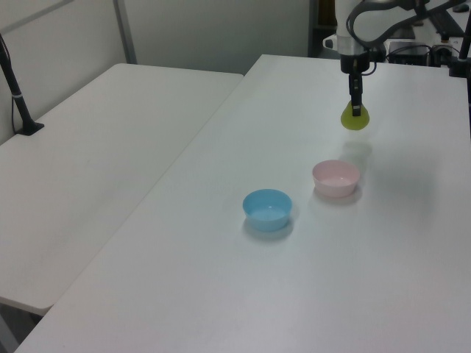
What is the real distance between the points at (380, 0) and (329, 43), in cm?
21.9
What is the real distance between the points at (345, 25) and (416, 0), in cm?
21.4
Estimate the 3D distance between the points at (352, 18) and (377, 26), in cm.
6.2
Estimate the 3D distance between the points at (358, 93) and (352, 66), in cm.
6.9
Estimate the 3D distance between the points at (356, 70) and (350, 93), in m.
0.070
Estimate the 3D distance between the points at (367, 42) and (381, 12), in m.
0.071
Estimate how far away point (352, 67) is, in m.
1.158
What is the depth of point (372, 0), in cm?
98.7
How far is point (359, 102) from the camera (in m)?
1.195
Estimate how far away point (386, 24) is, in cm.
96.0
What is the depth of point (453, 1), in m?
0.885
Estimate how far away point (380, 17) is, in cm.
95.8
